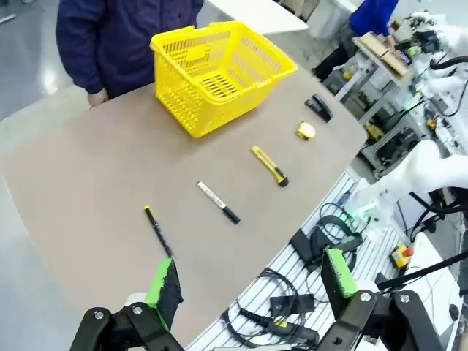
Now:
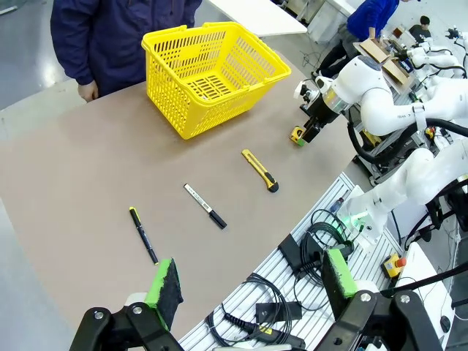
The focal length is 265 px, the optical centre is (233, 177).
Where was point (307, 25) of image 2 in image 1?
[305, 21]
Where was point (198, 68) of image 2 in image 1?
[205, 68]
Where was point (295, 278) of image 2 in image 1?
[307, 271]
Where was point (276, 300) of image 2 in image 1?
[290, 294]
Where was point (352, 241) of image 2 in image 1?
[360, 233]
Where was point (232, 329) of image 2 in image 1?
[248, 324]
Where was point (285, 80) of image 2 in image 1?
[290, 77]
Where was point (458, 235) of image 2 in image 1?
[462, 225]
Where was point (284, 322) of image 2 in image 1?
[298, 315]
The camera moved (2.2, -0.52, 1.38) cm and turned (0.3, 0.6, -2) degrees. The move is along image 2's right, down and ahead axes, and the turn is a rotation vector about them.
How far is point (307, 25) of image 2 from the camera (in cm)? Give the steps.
In image 1: (305, 21)
Lens distortion: too large to triangulate
Estimated depth ~ 414.9 cm
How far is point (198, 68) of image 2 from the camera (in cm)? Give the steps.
In image 1: (205, 68)
Lens distortion: too large to triangulate
Estimated depth ~ 78.4 cm
